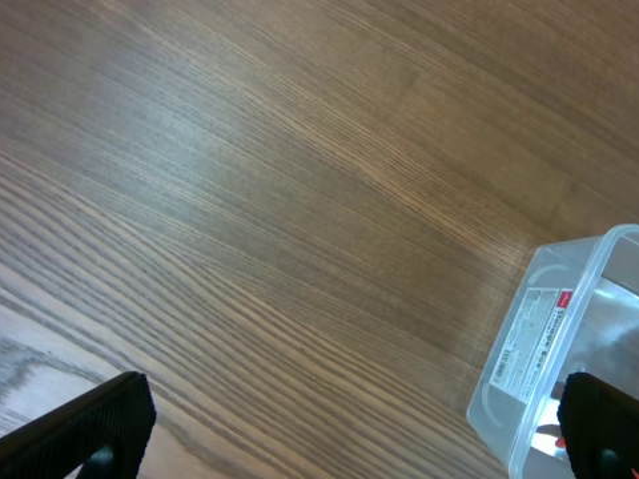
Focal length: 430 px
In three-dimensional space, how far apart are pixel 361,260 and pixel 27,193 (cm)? 24.5 cm
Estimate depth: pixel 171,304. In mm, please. 327 mm
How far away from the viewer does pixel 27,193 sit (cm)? 32.4 cm
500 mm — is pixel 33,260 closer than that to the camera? yes
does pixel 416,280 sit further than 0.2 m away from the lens yes
